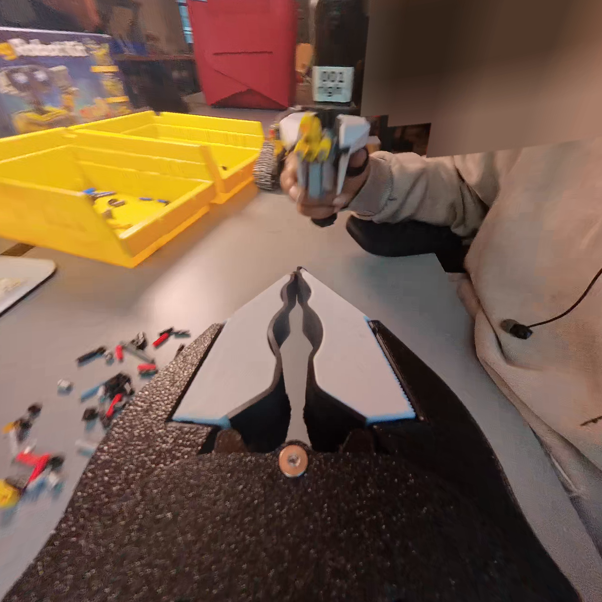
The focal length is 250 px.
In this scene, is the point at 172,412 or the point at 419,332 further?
the point at 419,332

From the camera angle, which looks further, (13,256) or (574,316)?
(13,256)

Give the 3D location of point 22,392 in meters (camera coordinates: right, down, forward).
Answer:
(-0.231, 0.076, 0.210)

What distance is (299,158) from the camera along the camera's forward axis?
0.530 feet

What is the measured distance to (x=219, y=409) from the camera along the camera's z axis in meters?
0.066

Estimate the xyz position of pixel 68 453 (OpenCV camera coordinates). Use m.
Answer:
(-0.165, 0.108, 0.180)

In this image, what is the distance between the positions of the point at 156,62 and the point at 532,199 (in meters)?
3.106

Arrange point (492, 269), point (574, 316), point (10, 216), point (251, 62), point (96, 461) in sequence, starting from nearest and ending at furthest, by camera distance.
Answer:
1. point (96, 461)
2. point (574, 316)
3. point (492, 269)
4. point (10, 216)
5. point (251, 62)

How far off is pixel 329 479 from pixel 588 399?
0.213 meters

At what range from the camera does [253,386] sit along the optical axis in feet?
0.236

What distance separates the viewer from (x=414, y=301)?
1.021 feet

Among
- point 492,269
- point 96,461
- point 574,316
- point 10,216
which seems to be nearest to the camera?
point 96,461

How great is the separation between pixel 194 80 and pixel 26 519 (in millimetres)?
3096

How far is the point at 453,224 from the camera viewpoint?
0.375m

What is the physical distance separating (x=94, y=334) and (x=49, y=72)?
51.3 cm

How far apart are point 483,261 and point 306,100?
132.7 cm

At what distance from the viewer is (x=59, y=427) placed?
0.192 metres

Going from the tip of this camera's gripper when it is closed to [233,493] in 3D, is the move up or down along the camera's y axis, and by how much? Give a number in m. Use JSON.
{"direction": "down", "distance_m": 0.050}

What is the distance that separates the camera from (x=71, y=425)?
0.634 feet

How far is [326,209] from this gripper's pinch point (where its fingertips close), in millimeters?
165

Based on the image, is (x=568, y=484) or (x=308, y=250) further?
(x=308, y=250)

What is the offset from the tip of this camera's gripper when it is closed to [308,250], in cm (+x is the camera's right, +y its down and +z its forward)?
(1.2, -6.2, 23.2)

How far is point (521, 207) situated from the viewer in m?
0.238

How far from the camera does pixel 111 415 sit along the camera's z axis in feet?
0.642

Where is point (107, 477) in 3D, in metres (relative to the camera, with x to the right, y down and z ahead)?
(-0.040, 0.037, 0.053)

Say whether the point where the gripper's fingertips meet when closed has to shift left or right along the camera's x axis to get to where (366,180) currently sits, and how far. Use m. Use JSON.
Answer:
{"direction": "right", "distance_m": 0.082}

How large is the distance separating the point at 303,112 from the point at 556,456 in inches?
14.12
